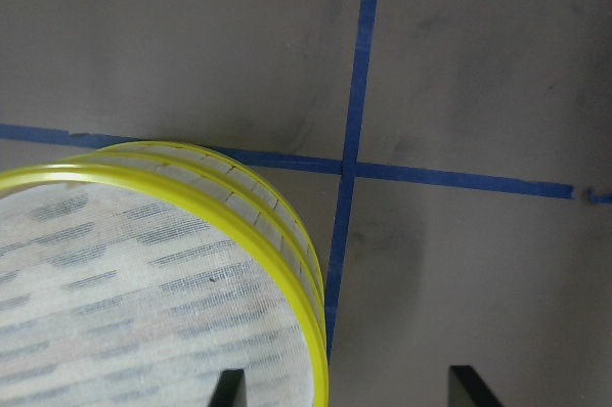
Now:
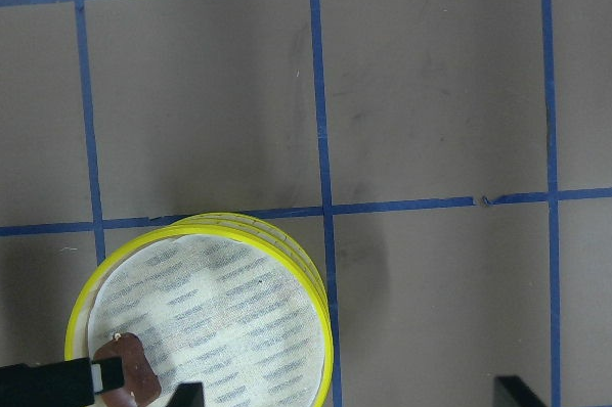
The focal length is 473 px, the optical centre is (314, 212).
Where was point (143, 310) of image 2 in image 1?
[21, 290]
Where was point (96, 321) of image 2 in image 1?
out of view
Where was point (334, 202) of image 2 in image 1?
[361, 158]
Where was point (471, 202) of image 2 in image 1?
[568, 194]
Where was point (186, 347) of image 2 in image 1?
[87, 358]
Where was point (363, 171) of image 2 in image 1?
[416, 116]
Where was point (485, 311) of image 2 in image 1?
[547, 351]
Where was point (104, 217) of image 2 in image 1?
out of view
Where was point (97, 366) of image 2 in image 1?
on the gripper
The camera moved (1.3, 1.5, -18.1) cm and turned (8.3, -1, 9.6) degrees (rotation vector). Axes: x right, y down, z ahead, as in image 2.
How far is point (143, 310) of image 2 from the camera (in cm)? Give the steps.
Match in image 1: (21, 290)
Lens distortion: small
With the camera's turn undone = (21, 290) rotated by (-8.3, 1, -9.6) degrees = (43, 411)
Parallax in y = 411 - 310 = 101 px
Pixels from centre = 411 - 212 = 199 px
Depth = (focal length × move down - pixels from centre × move ahead) / parallax = (473 × 1.5 - 199 × (-18.1)) / 101 = (709.5 - (-3601.9)) / 101 = 4311.4 / 101 = 42.7 cm
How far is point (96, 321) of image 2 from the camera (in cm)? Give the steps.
Match in image 1: out of view, so can't triangulate
Depth ≈ 41.7 cm
